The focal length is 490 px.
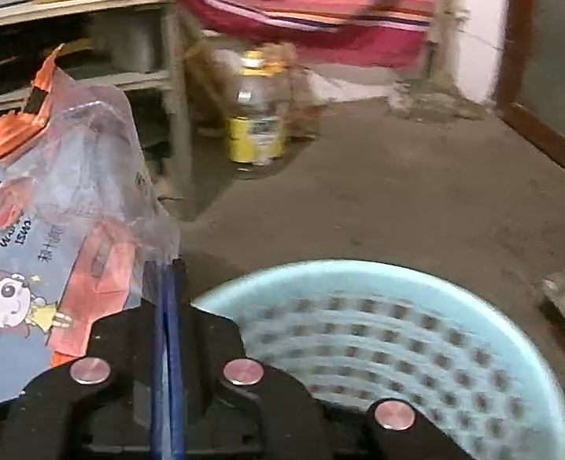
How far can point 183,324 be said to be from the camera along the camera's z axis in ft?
0.32

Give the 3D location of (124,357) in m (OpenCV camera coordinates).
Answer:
(-0.029, 0.025, 0.087)

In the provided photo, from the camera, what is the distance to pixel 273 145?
130.6 centimetres

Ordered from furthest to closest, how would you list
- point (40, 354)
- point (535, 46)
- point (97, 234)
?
point (535, 46) > point (40, 354) > point (97, 234)

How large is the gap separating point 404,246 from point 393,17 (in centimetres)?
81.0

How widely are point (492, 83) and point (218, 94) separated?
1050 millimetres

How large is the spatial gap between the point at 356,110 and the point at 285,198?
1.893 feet

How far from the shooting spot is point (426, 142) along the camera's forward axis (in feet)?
5.03

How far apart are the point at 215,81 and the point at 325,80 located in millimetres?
459

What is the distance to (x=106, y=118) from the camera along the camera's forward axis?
11.9 centimetres

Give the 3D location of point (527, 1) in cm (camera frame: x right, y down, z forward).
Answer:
(86.8, -68.9, 134.6)

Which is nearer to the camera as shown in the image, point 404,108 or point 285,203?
point 285,203

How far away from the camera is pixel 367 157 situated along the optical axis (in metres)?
1.45

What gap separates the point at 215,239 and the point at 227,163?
0.31 meters

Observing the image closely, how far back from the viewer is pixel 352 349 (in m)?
0.37

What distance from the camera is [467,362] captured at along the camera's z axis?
31.9cm

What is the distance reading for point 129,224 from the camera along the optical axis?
116 millimetres

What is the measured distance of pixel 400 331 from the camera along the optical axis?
13.61 inches

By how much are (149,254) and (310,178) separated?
1.25 m

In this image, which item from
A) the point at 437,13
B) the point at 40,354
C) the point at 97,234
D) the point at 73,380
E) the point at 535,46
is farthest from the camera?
the point at 437,13

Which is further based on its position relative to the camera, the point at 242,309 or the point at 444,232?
the point at 444,232

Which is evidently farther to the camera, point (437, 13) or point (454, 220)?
point (437, 13)

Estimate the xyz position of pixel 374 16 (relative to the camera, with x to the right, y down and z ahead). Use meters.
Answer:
(0.333, -0.676, 1.472)
